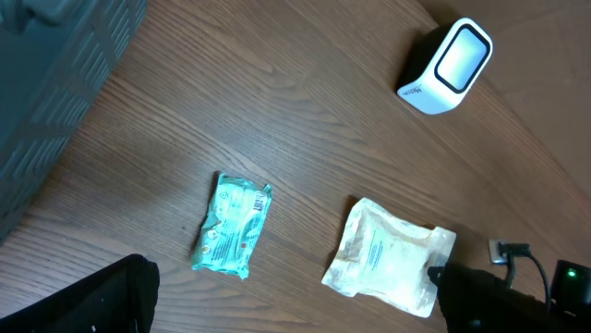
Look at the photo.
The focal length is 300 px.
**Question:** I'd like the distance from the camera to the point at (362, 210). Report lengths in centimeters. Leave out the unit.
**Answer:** 45.9

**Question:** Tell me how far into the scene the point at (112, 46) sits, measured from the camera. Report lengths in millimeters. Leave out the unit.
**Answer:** 239

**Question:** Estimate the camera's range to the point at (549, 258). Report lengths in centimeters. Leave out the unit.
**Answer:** 71.0

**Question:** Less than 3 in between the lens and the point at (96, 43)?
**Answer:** Nope.

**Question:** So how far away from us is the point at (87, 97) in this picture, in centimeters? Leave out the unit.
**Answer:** 25.9

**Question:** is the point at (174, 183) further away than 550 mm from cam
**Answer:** Nope.

